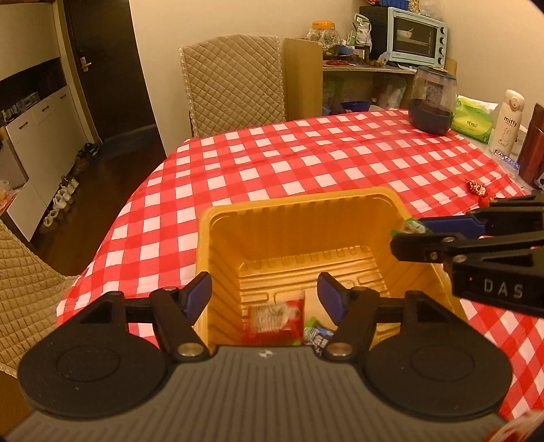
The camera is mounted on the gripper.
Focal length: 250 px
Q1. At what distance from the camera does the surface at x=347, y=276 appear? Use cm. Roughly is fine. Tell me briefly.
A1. Roughly 26cm from the viewpoint.

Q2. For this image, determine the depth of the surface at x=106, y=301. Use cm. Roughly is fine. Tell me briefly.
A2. Roughly 8cm.

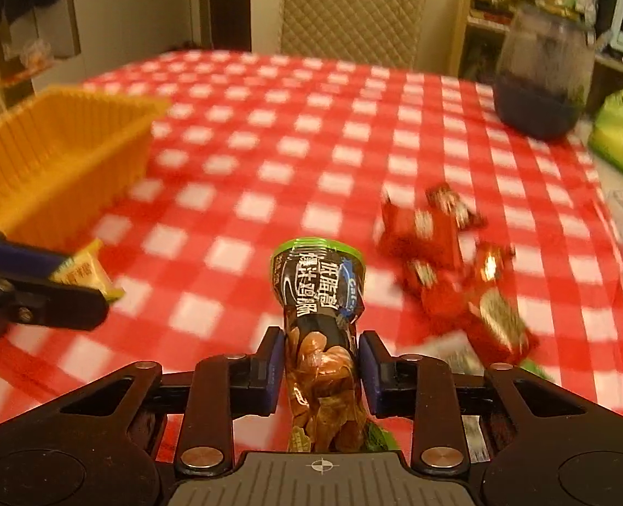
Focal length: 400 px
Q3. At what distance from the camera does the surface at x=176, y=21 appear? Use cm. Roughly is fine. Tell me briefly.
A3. Roughly 267cm from the viewpoint.

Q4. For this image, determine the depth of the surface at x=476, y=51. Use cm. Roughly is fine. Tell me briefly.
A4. Roughly 112cm.

